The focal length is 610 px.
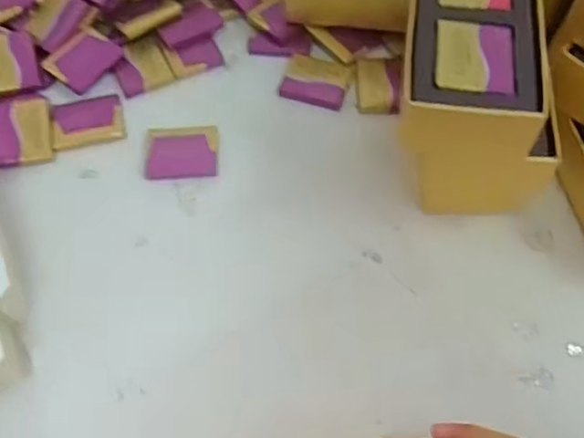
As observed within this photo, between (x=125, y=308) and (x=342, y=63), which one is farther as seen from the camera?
(x=342, y=63)

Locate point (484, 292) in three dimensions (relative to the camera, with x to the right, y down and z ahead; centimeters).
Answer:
(9.4, 3.6, 29.9)

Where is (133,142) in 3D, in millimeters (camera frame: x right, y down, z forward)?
(-90, -43, 347)

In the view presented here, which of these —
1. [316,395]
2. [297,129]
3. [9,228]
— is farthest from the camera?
[297,129]

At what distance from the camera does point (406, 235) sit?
0.32m

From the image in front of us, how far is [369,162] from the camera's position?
0.34 m

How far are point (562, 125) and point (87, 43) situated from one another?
278 mm

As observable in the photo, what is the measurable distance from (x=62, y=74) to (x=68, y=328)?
6.30 inches

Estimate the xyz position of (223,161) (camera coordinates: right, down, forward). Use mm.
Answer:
(-38, -32, 341)

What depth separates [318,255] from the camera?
315 millimetres

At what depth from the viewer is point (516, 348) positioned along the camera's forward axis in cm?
28.7

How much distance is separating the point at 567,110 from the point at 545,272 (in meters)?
0.08

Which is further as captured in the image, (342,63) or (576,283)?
(342,63)

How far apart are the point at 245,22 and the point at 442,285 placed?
208mm

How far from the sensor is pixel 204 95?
364 mm

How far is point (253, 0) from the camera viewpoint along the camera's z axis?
0.39 metres

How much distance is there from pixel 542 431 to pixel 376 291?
96 millimetres

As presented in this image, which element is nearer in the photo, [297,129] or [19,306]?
[19,306]

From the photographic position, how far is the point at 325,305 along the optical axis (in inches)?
11.87

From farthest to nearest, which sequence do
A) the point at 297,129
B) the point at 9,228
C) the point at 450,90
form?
the point at 297,129 → the point at 9,228 → the point at 450,90

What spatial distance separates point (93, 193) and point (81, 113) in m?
0.06

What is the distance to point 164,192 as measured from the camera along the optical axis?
1.088 ft

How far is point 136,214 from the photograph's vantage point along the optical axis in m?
0.32
